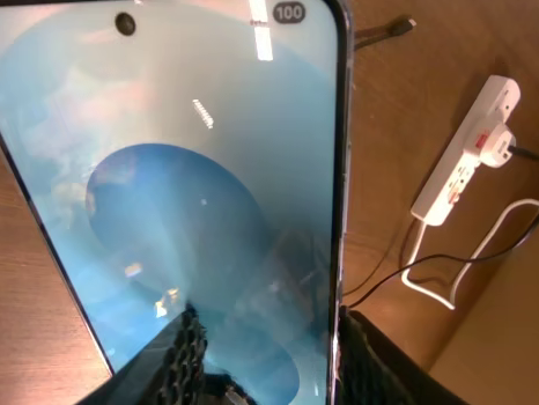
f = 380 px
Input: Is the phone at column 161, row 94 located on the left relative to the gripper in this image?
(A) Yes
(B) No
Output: (A) Yes
